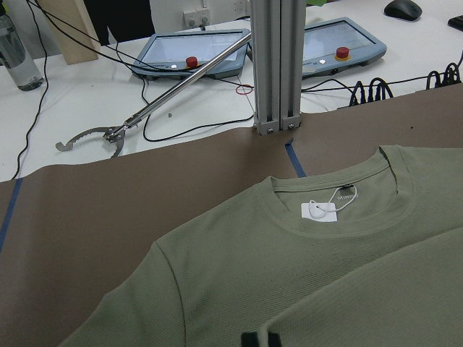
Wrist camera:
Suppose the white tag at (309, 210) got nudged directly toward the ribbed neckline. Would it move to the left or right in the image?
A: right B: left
A

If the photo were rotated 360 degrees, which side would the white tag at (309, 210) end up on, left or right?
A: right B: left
A

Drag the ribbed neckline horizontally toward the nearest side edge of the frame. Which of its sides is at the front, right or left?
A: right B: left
A

